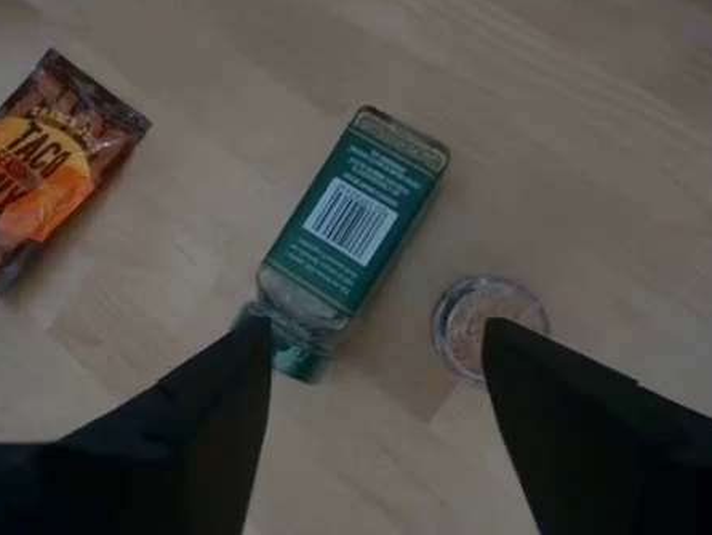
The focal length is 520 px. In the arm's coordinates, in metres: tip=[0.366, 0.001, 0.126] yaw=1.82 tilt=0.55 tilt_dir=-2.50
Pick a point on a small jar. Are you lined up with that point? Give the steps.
Small jar: at (466, 314)
Going straight down, the gripper lands at: (419, 331)
Gap right in the image ≈ 0.020 m
Gap up in the image ≈ 0.007 m
Image right, in the arm's axes = (cos(yaw), sin(yaw)) = (cos(1.82), sin(1.82)) = (-0.247, 0.969)
Image up, in the arm's axes = (-sin(yaw), cos(yaw)) = (-0.969, -0.247)
Move = gap right · image right + gap up · image up = 0.020 · (-0.247, 0.969) + 0.007 · (-0.969, -0.247) = (-0.012, 0.018) m
New position = tip + move = (0.366, 0.001) + (-0.012, 0.018) = (0.354, 0.019) m
Distance to move = √((-0.012)² + 0.018²) = 0.022 m
Lined up (within 0.02 m)? 0.022 ≥ 0.02, so no
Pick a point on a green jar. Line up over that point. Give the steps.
Green jar: at (349, 239)
Going straight down, the gripper lands at: (419, 331)
Gap right in the image ≈ -0.022 m
Gap up in the image ≈ 0.035 m
Image right, in the arm's axes = (cos(yaw), sin(yaw)) = (cos(1.82), sin(1.82)) = (-0.247, 0.969)
Image up, in the arm's axes = (-sin(yaw), cos(yaw)) = (-0.969, -0.247)
Move = gap right · image right + gap up · image up = -0.022 · (-0.247, 0.969) + 0.035 · (-0.969, -0.247) = (-0.028, -0.030) m
New position = tip + move = (0.366, 0.001) + (-0.028, -0.030) = (0.338, -0.029) m
Distance to move = √((-0.028)² + (-0.030)²) = 0.041 m
Lined up to begin with (within 0.02 m)? 0.041 ≥ 0.02, so no
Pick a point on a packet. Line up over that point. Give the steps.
Packet: at (16, 170)
Going straight down, the gripper lands at: (419, 331)
Gap right in the image ≈ -0.200 m
Gap up in the image ≈ 0.080 m
Image right, in the arm's axes = (cos(yaw), sin(yaw)) = (cos(1.82), sin(1.82)) = (-0.247, 0.969)
Image up, in the arm's axes = (-sin(yaw), cos(yaw)) = (-0.969, -0.247)
Move = gap right · image right + gap up · image up = -0.200 · (-0.247, 0.969) + 0.080 · (-0.969, -0.247) = (-0.028, -0.214) m
New position = tip + move = (0.366, 0.001) + (-0.028, -0.214) = (0.338, -0.213) m
Distance to move = √((-0.028)² + (-0.214)²) = 0.216 m
Lined up to begin with (within 0.02 m)? 0.216 ≥ 0.02, so no
